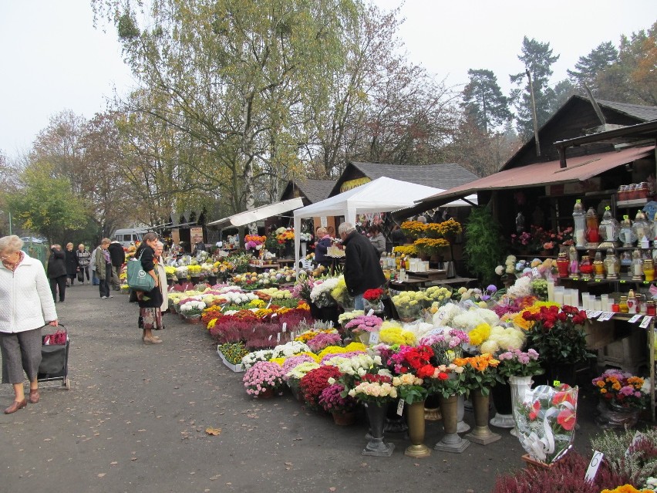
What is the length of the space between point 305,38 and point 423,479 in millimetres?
20034

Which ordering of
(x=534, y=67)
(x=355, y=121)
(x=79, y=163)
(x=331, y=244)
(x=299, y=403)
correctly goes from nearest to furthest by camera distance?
(x=299, y=403) < (x=331, y=244) < (x=355, y=121) < (x=79, y=163) < (x=534, y=67)

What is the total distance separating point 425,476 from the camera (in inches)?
159

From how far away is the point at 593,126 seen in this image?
9828mm

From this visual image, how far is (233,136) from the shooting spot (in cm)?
2294

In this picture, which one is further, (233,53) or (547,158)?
(233,53)

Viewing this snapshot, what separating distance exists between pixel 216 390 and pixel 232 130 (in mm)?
17688

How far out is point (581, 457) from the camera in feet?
9.74

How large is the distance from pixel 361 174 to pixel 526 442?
1750 cm

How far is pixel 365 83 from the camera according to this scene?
32.5 metres

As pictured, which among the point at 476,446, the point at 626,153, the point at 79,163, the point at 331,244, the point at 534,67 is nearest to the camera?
the point at 476,446

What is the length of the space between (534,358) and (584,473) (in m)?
1.81

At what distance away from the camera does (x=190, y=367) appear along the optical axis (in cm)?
797

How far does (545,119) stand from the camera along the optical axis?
48.3 m

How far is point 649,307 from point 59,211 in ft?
126

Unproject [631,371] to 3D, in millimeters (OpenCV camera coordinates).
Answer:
(3281, 1351, 5727)

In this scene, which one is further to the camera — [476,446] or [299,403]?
[299,403]

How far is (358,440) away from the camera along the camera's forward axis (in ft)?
16.0

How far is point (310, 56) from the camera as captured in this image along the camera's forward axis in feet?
70.8

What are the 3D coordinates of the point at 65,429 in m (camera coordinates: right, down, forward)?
(-2.75, 1.91, 5.53)

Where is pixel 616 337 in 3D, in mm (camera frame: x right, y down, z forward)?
(3129, 989, 5754)

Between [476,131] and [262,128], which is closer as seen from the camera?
[262,128]

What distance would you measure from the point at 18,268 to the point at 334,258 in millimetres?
9012
